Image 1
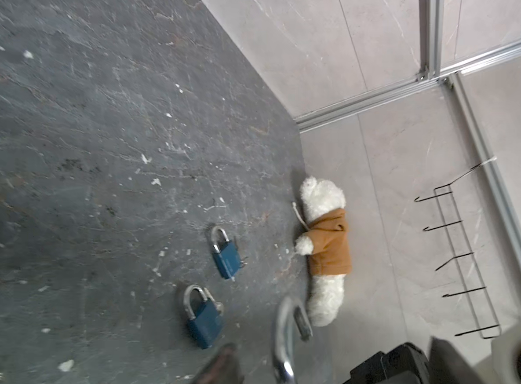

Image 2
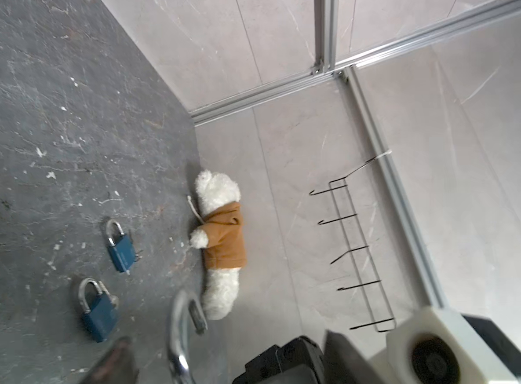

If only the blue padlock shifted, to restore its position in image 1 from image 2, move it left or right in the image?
right
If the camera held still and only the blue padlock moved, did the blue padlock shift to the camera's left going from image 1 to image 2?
yes
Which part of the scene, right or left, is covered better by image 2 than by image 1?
right
